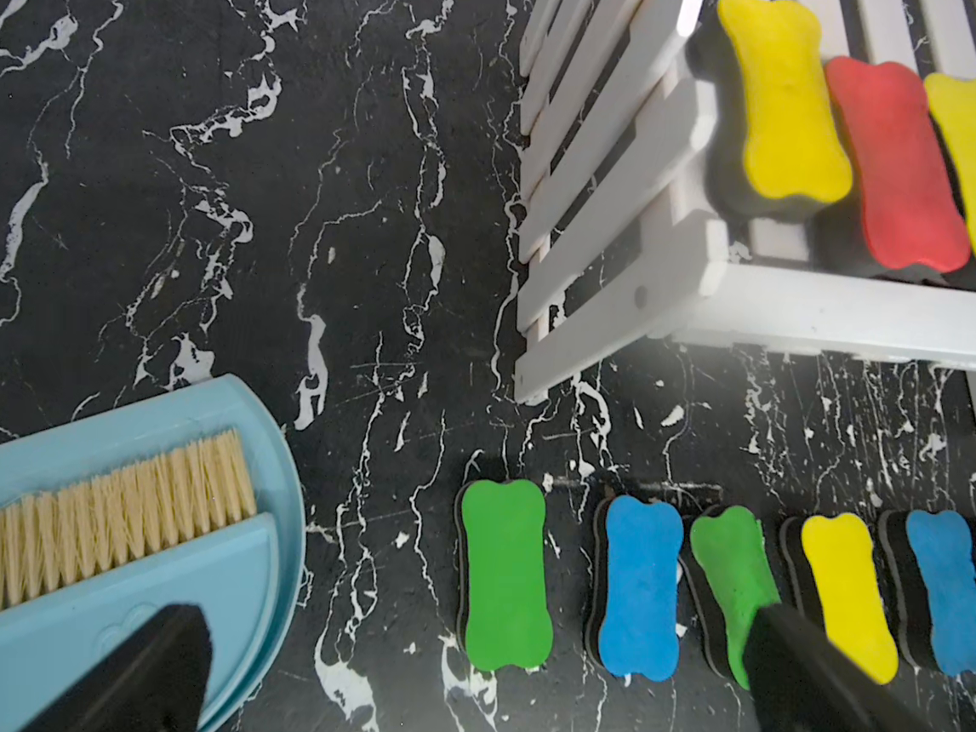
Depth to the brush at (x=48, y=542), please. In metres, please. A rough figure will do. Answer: That's 0.23 metres.
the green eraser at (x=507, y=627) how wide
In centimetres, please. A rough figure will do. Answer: It measures about 4 centimetres.
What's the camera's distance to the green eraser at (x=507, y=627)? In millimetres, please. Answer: I'd estimate 245 millimetres.
